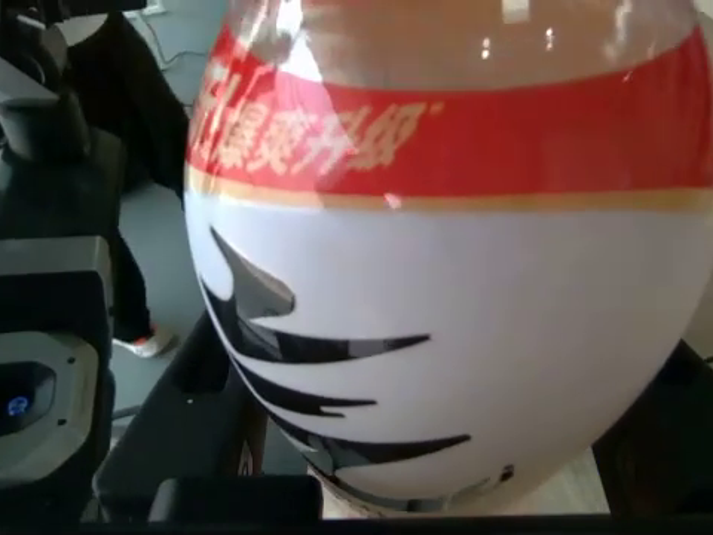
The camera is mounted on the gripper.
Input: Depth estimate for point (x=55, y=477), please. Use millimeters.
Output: about 422 mm
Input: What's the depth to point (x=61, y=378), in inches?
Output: about 18.6 in
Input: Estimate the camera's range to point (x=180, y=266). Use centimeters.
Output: about 154.4 cm
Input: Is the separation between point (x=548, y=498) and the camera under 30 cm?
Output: no
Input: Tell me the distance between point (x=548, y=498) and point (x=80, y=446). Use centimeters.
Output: about 40.7 cm
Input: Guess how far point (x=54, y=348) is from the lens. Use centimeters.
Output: about 49.1 cm
